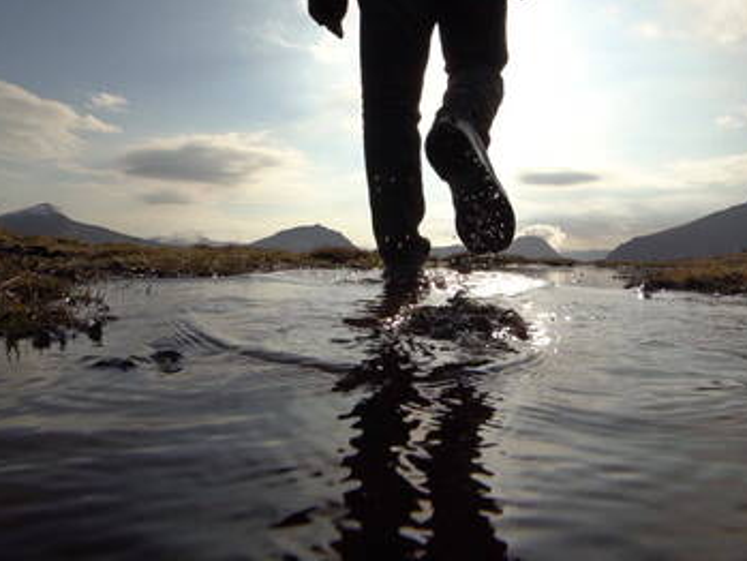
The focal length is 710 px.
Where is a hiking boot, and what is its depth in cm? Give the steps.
Pixel: (471, 185)
Edge pixels: (441, 116), (497, 249)
Span in the image = √((497 - 441)² + (249 - 116)²) = 144 px
True span ≈ 28.0 cm
Depth = focal length · true span / span in the image = 710 · 28.0 / 144 = 138.1 cm
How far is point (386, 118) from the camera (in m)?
1.482
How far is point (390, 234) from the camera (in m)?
1.475
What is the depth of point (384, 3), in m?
1.484
